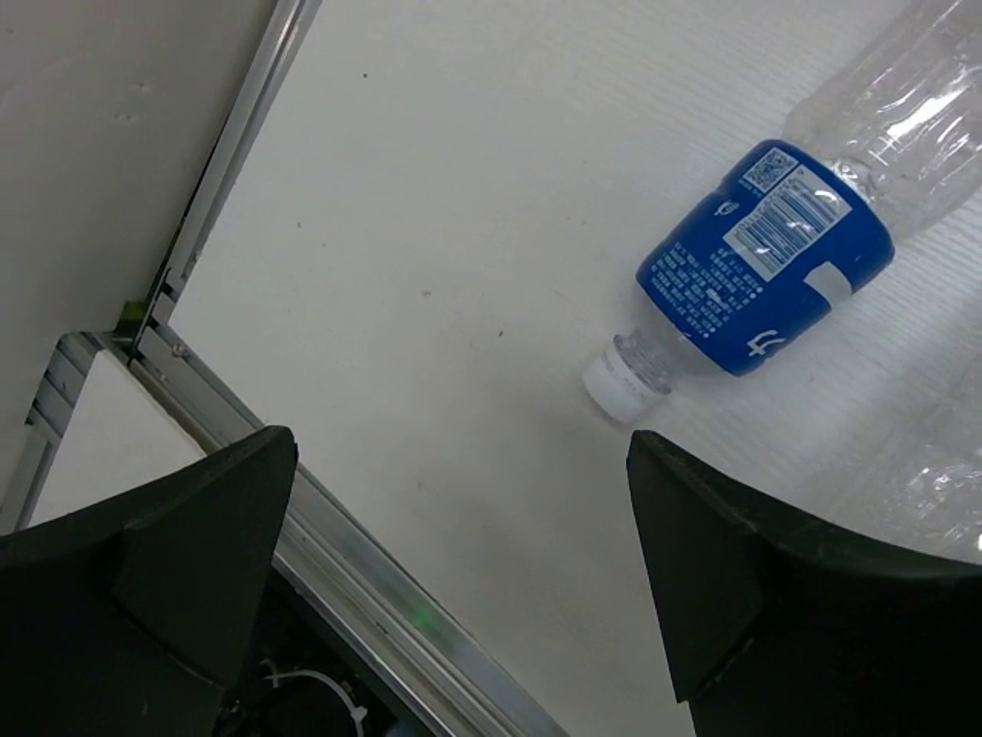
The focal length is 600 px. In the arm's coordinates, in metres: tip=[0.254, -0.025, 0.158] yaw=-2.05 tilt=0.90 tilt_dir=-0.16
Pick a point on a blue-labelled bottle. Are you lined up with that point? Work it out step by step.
Blue-labelled bottle: pixel (875, 160)
Going straight down, the gripper lands at: (588, 396)
Offset right in the picture ~ 0.116 m
Offset up in the picture ~ 0.098 m
Picture right, in the arm's axes = (cos(yaw), sin(yaw)) = (cos(-2.05), sin(-2.05)) = (-0.461, -0.887)
Picture up, in the arm's axes = (-sin(yaw), cos(yaw)) = (0.887, -0.461)
Move = offset right * picture right + offset up * picture up = 0.116 * (-0.461, -0.887) + 0.098 * (0.887, -0.461) = (0.033, -0.148) m
New position = tip + move = (0.254, -0.025) + (0.033, -0.148) = (0.287, -0.173) m
Distance to move = sqrt(0.033**2 + (-0.148)**2) = 0.152 m
Lined up (within 0.02 m)? 0.152 >= 0.02, so no
